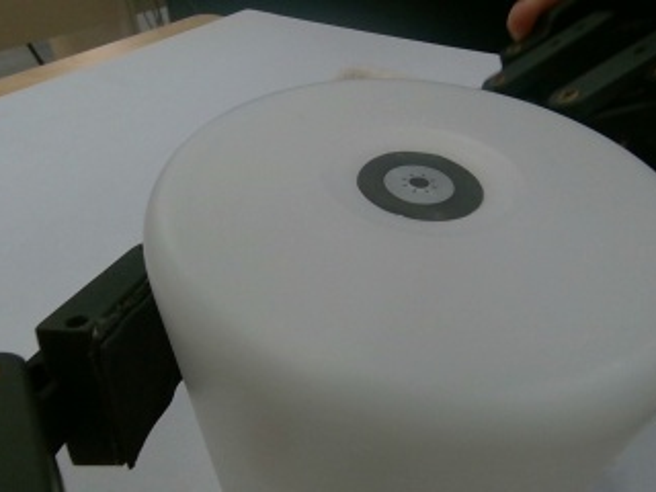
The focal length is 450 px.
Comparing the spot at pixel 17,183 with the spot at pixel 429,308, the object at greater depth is the spot at pixel 17,183.
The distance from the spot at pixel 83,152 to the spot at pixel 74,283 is 12.8 cm.
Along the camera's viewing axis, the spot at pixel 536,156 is 7.0 cm out.
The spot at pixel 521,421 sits 4.2 cm from the camera.
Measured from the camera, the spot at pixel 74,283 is 21.7 cm away.
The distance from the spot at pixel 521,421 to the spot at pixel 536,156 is 4.5 cm.
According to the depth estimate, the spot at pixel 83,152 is 30.6 cm from the camera.
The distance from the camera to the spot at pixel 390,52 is 45.5 cm.
